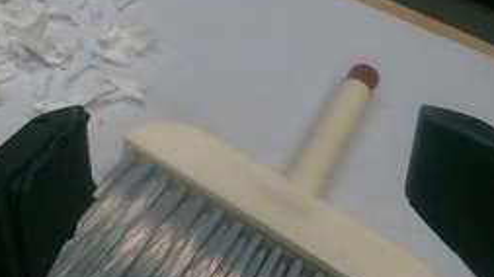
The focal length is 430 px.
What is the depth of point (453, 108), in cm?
32.8
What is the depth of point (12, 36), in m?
0.261
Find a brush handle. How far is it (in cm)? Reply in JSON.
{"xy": [325, 147], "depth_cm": 24.9}
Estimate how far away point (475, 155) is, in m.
0.079
